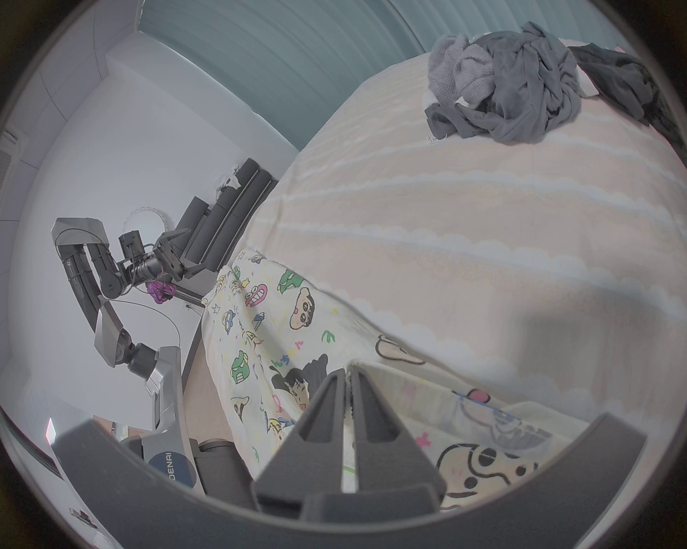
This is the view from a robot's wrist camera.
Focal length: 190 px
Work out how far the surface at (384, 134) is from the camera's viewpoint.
Roughly 28.6 cm from the viewpoint.
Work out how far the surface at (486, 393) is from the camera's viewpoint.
Roughly 7.5 cm from the viewpoint.
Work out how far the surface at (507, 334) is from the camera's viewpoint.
Roughly 8.7 cm from the viewpoint.
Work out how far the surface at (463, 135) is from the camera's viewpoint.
Roughly 16.5 cm from the viewpoint.
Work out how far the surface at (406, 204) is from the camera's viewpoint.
Roughly 18.3 cm from the viewpoint.
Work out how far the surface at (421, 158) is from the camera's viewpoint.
Roughly 19.8 cm from the viewpoint.
